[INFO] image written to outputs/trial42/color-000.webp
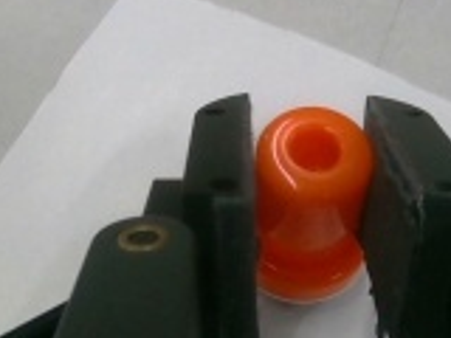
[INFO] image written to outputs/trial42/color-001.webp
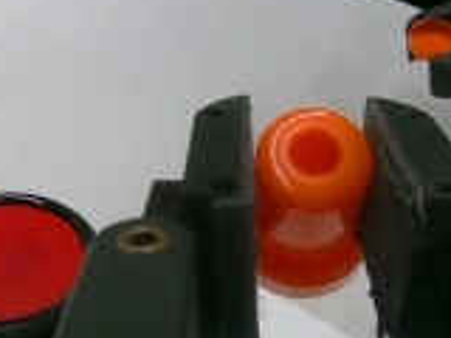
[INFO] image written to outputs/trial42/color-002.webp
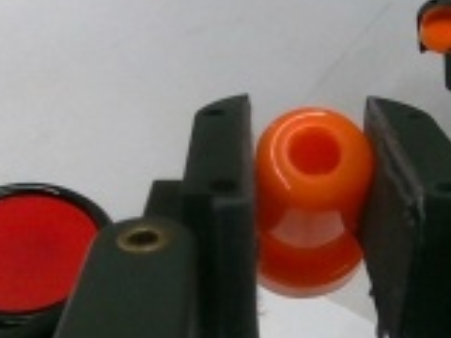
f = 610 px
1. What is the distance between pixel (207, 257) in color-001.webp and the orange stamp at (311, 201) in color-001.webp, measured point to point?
2.3 cm
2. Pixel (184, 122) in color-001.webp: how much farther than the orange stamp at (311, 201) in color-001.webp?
23.6 cm
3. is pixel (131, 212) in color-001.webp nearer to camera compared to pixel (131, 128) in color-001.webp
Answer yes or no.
yes
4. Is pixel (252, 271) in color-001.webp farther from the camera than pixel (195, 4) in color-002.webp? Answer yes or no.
no
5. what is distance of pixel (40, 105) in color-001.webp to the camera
31.8 cm
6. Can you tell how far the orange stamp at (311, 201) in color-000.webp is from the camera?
9.0 cm
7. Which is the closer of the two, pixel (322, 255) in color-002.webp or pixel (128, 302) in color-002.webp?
pixel (128, 302) in color-002.webp
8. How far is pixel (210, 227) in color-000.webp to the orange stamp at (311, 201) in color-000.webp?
2.1 cm
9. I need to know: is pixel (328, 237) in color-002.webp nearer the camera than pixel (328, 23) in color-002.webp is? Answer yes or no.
yes
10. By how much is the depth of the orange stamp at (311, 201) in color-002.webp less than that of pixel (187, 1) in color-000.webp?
5.8 cm
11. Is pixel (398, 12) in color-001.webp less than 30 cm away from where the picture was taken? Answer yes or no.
no
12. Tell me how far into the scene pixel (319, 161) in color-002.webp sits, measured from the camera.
10.1 cm
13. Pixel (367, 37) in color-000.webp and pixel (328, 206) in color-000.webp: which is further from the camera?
pixel (367, 37) in color-000.webp
